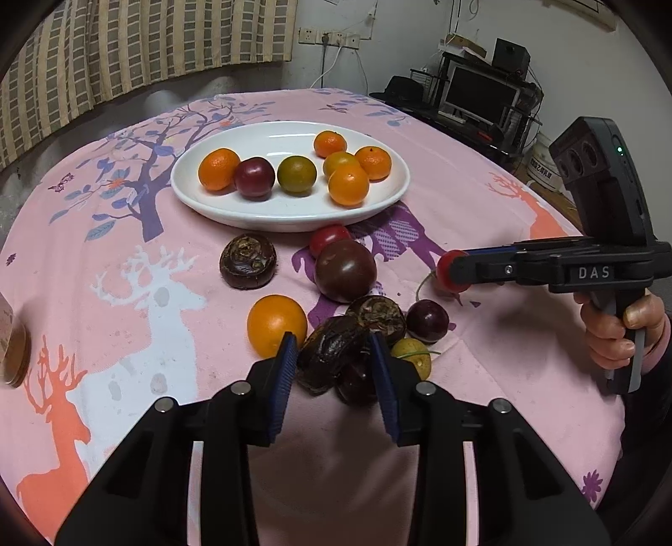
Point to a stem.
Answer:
[412, 354]

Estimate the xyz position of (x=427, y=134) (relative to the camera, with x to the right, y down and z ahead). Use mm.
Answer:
(189, -282, 433)

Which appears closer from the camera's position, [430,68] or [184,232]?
[184,232]

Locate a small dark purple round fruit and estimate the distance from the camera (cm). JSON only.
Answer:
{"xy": [428, 321], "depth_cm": 14.9}

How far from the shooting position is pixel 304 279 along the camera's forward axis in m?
0.188

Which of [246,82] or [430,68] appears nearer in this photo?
[246,82]

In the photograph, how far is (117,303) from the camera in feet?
0.487

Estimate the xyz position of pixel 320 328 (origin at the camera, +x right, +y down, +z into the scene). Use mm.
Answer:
(-6, 25, 122)

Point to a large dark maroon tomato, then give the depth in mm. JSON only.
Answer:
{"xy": [345, 271], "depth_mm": 156}

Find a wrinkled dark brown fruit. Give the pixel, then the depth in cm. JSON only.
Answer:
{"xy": [331, 353], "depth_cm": 11.3}

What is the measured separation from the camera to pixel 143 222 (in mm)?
207

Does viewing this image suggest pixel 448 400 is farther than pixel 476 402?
No

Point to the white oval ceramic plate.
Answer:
[219, 206]

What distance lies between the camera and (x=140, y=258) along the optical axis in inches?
7.02

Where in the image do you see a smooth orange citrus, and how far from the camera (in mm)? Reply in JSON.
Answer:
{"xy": [276, 323], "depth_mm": 129}

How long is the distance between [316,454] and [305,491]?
2.2cm

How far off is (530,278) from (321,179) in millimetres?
226

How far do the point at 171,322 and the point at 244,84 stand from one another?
1.120 m

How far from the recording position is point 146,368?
12.5cm

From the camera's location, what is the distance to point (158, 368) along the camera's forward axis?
12.7cm

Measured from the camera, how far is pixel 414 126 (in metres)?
0.451

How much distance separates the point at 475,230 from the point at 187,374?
295 millimetres

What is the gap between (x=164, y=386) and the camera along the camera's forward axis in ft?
0.396
